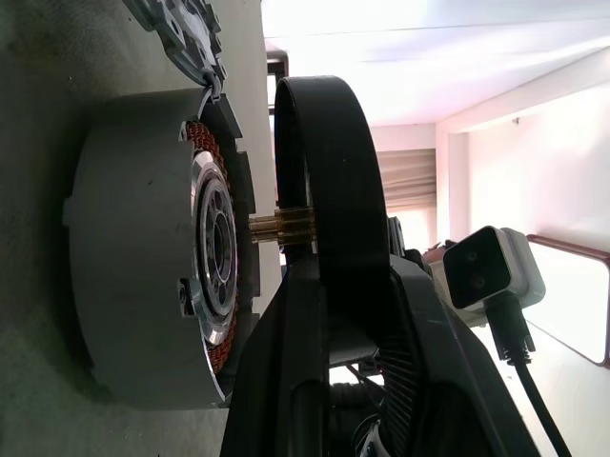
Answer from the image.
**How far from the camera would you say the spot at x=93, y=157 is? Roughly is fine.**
Somewhere near 9 cm.

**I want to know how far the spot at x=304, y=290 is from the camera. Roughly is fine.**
Looks like 7 cm.

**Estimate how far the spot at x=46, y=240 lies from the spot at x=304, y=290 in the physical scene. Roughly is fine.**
roughly 6 cm

